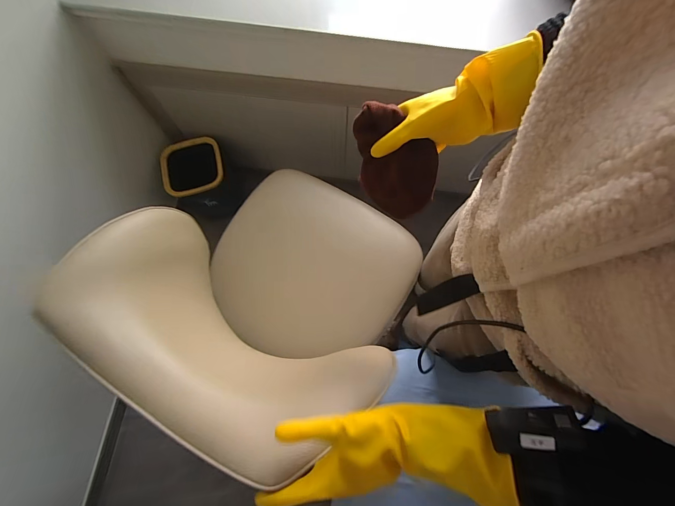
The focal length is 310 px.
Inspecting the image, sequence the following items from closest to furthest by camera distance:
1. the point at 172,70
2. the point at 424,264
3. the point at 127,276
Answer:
the point at 127,276, the point at 424,264, the point at 172,70

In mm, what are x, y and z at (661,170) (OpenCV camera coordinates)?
(129, -33, 124)

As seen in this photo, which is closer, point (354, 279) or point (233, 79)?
point (354, 279)

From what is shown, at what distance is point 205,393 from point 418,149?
435mm

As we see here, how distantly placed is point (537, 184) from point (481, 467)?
0.25 meters

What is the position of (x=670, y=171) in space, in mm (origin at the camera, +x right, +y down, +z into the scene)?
(130, -32, 121)

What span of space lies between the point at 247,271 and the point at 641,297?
0.63m

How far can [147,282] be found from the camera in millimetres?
506

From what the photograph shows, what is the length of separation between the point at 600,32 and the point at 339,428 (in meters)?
0.37

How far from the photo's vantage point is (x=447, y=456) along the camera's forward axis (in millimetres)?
287

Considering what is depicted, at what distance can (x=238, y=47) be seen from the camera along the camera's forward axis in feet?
2.66

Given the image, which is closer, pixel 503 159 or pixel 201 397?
pixel 503 159

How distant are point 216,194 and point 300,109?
48.5 cm

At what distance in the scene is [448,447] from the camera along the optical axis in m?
0.29

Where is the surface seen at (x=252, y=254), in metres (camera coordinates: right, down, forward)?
(-0.185, 0.003, 0.675)

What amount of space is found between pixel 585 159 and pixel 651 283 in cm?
6.8

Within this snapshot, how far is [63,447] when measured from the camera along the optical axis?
122.7 centimetres

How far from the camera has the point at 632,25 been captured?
0.513 ft

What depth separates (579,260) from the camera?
0.555 ft

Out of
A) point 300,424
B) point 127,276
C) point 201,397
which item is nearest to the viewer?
point 300,424

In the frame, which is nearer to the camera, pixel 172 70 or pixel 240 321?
pixel 240 321

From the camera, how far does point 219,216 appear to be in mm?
1308

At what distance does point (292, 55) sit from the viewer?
32.12 inches
